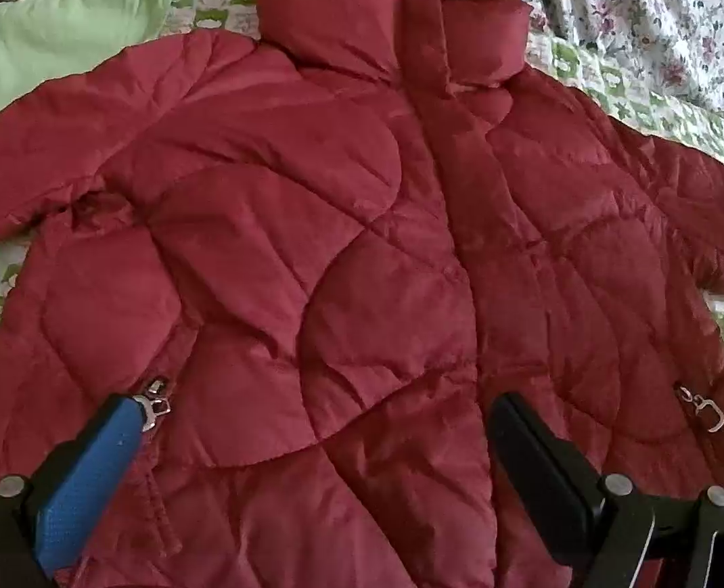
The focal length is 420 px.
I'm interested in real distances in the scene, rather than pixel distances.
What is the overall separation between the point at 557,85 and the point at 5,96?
57.6cm

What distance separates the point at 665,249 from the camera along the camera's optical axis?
25.4cm

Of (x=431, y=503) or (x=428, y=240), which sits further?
(x=428, y=240)

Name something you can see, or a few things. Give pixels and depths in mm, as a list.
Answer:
- red quilted puffer jacket (321,307): 189 mm

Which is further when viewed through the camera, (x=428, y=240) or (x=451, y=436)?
(x=428, y=240)

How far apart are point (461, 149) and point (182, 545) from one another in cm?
26.0

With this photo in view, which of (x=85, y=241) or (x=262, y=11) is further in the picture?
(x=262, y=11)

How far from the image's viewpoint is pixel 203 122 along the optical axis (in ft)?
0.756

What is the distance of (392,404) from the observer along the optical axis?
0.585ft

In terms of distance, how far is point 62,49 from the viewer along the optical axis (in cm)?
32.7

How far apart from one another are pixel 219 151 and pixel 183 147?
0.025m

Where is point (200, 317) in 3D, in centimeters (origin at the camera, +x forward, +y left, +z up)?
(18.3, 7.4, -1.1)

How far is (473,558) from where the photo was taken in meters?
0.142

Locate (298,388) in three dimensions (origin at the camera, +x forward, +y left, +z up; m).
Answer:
(0.174, 0.027, -0.040)

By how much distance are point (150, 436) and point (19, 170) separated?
0.208m

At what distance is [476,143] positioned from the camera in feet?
0.827

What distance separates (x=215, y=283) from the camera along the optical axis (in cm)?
18.6

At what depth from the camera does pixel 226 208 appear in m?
0.198
